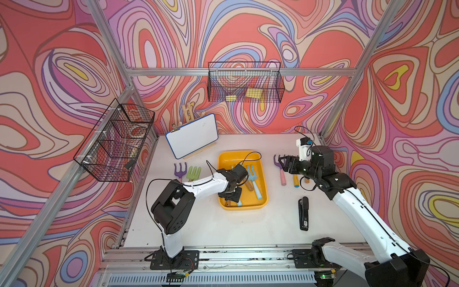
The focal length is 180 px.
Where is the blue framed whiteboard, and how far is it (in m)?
(180, 140), 0.928 m
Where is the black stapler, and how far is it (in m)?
(303, 202), 0.866 m
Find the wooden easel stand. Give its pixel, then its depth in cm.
(188, 110), 92.3 cm
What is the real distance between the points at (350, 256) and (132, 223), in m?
0.907
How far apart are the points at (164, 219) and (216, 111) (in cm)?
79.3
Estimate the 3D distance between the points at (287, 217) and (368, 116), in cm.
62.7
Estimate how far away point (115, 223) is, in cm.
84.2
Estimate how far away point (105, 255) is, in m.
0.772
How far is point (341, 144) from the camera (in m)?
1.066
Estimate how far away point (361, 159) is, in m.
0.898
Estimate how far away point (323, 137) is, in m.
1.268
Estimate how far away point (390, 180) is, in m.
0.733
